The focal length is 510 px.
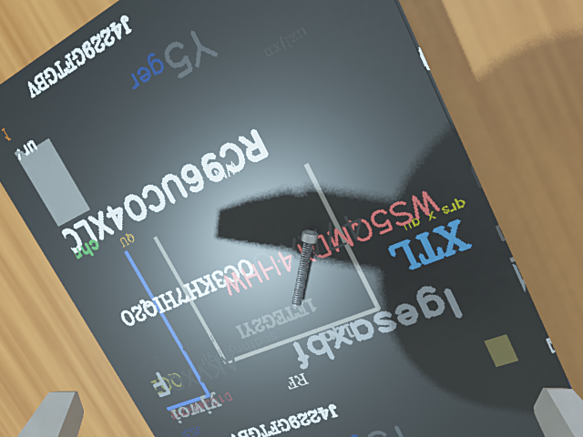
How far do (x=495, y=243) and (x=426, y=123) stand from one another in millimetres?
37

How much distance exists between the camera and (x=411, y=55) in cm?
12.9

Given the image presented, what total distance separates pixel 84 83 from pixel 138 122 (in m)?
0.020

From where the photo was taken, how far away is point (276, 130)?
14.1 cm

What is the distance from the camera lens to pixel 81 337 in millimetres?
212

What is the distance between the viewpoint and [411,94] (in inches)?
5.17

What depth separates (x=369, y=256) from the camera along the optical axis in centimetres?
14.6

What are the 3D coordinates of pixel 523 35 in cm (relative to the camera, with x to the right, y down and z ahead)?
(6.6, -5.2, 14.8)

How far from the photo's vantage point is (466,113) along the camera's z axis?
0.157m

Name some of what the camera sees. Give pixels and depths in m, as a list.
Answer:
- bolt (303, 265): 0.147 m
- book (218, 202): 0.151 m

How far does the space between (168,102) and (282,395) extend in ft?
0.325

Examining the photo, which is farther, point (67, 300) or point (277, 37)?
point (67, 300)

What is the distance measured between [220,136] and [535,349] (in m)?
0.106

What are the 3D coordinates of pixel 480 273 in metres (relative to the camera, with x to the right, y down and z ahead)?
(0.052, 0.015, 0.141)

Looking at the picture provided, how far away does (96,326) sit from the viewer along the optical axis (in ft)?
0.569

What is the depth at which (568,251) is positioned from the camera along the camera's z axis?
0.532 feet

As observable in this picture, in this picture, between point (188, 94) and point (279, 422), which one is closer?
point (188, 94)
